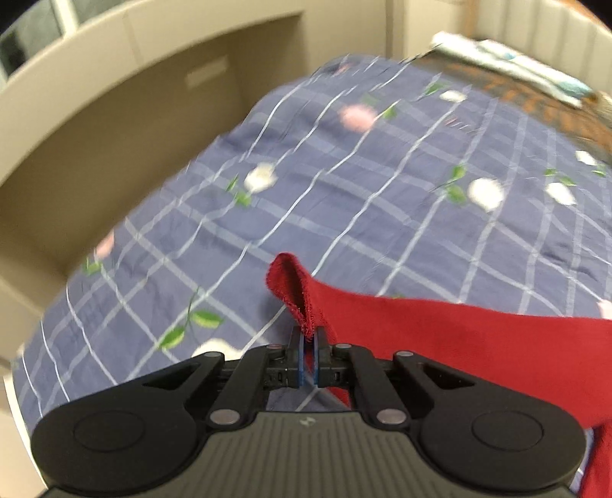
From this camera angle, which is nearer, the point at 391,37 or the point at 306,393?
the point at 306,393

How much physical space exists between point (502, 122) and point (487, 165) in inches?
6.35

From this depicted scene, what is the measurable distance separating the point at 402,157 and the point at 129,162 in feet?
4.198

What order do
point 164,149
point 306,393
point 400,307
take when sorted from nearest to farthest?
1. point 306,393
2. point 400,307
3. point 164,149

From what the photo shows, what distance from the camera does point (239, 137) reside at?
1.236 ft

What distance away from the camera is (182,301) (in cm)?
25.6

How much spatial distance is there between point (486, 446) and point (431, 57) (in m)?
1.005

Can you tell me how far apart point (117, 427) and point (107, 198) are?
1418mm

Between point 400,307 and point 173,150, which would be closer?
point 400,307

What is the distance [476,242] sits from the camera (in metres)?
0.266

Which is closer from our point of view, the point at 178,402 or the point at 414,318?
the point at 178,402

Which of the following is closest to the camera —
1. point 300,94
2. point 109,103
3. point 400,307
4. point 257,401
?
point 257,401

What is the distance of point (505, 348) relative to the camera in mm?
204

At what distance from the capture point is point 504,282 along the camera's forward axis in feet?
0.787

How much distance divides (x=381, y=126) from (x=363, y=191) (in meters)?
0.118

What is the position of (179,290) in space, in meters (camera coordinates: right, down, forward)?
(-0.132, 0.024, 0.263)

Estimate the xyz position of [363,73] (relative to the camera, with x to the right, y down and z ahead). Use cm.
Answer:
(9.7, -35.5, 42.7)

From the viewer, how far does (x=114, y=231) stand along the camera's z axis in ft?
1.039

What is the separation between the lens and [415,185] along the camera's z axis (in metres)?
0.311

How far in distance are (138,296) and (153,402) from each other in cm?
24.6

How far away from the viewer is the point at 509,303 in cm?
22.8

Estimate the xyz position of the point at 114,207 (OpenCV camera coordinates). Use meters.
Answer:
(-0.960, -0.287, 1.121)

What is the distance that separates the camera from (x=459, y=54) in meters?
0.692
